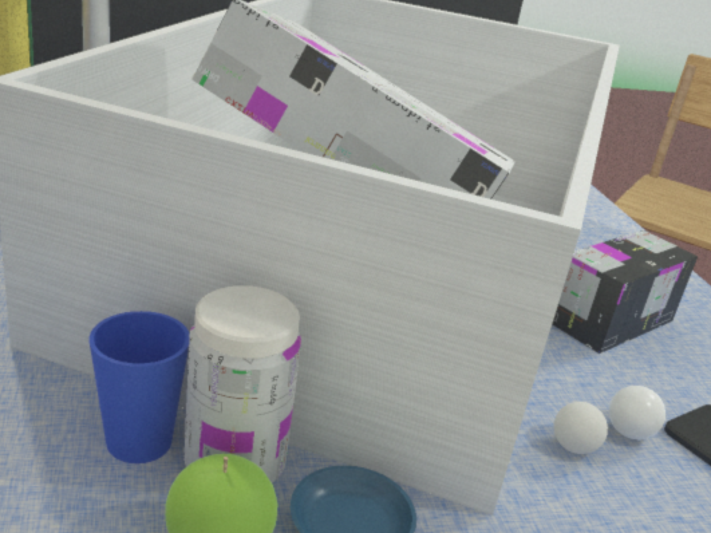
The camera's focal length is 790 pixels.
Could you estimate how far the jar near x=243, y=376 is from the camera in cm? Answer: 47.8 cm
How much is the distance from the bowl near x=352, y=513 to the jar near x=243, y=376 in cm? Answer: 12.7 cm
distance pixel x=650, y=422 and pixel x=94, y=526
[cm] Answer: 41.7 cm
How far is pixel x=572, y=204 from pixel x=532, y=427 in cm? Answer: 23.4 cm
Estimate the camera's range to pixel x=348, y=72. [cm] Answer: 51.0 cm
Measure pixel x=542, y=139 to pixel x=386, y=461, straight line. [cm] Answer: 59.4 cm
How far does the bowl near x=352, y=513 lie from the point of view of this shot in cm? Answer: 52.5 cm
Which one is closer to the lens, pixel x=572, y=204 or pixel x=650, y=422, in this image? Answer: pixel x=572, y=204
